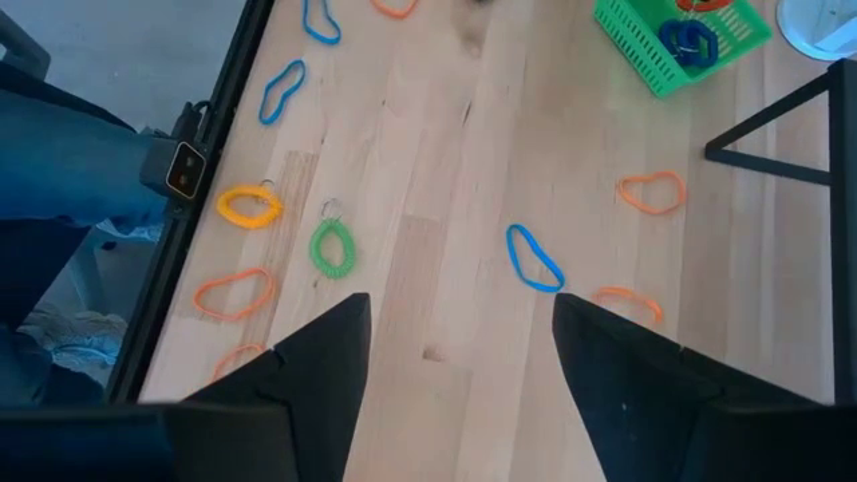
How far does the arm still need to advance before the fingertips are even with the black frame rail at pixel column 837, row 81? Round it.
~24 cm.
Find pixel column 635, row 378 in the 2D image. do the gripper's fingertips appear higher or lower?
Higher.
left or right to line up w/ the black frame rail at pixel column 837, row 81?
Right.
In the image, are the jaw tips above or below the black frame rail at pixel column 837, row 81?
Below.
